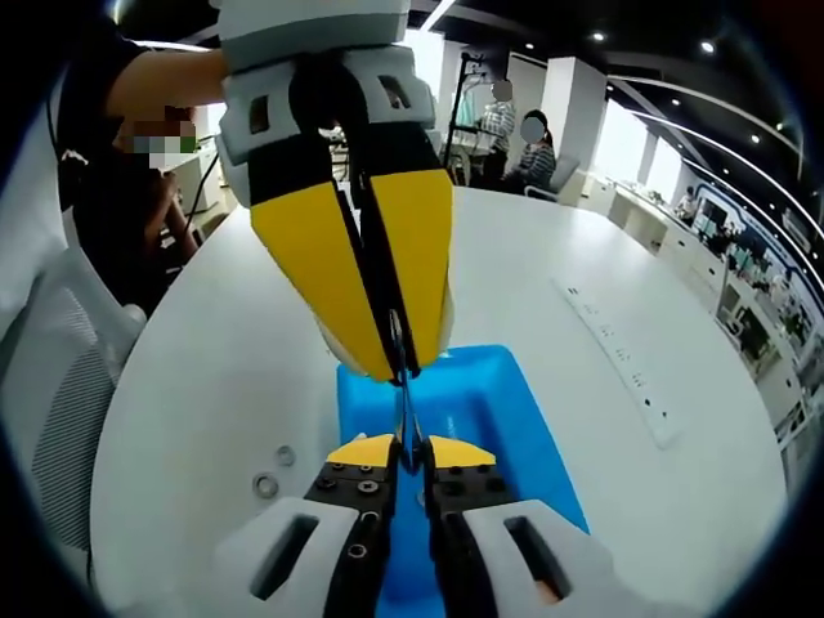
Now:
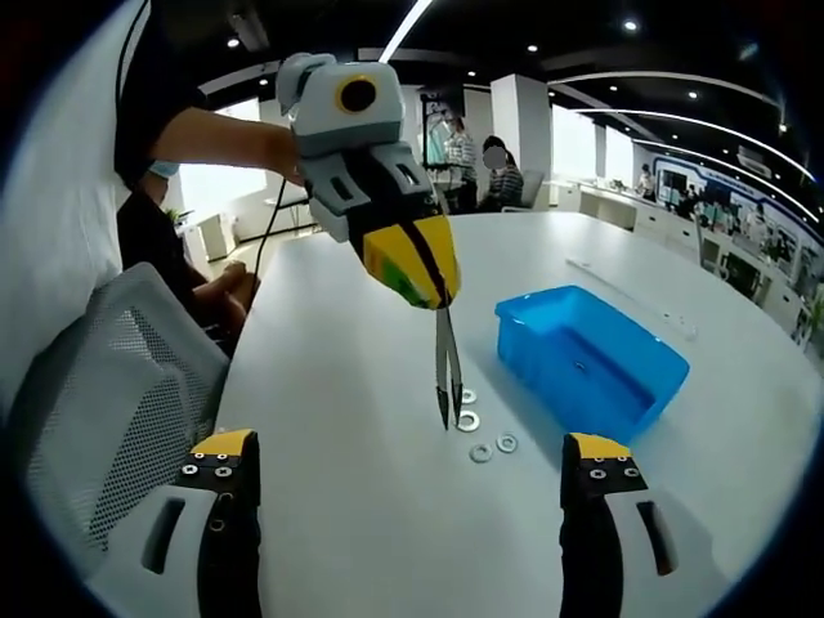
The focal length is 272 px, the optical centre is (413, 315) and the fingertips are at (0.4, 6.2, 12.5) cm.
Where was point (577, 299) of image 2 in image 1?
[502, 363]
